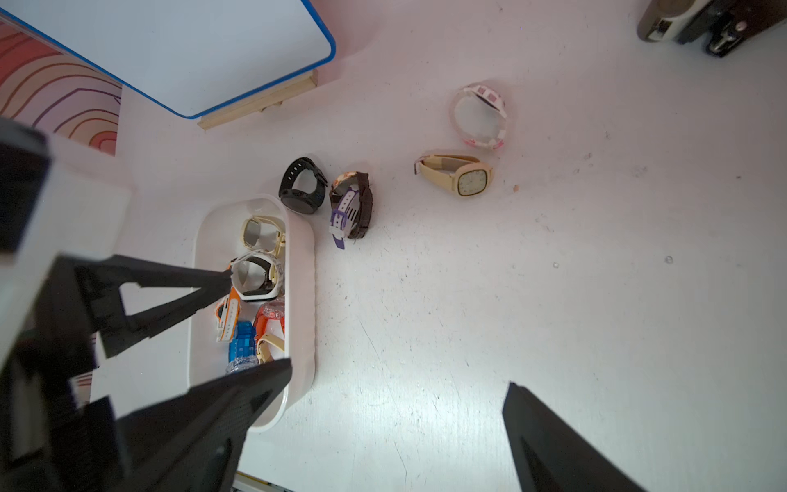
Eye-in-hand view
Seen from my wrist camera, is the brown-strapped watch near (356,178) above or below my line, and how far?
1.1 cm up
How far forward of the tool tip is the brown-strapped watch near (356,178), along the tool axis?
24.9 cm
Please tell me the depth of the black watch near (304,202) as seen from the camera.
34.3 cm
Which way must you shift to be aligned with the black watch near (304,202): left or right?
Left
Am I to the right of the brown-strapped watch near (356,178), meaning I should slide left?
Yep
